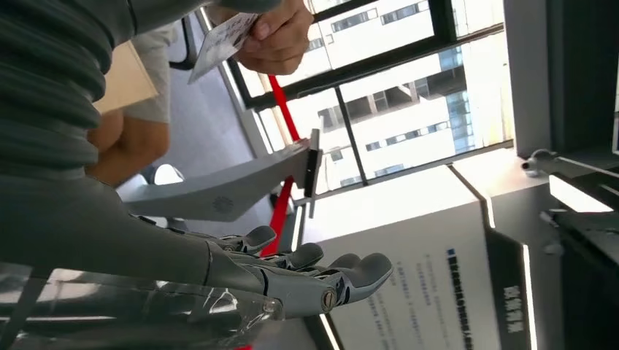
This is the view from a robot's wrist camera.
### Of the surface at x=326, y=243 and the surface at x=155, y=72, which sits deeper in the scene?
The surface at x=326, y=243

### How far away does the surface at x=394, y=53 sit from the point where this was shot? [m]
Around 3.27 metres

### Could you tell me how far apart the surface at x=326, y=243 and the surface at x=394, y=53 really are? [m]
Around 2.09 metres

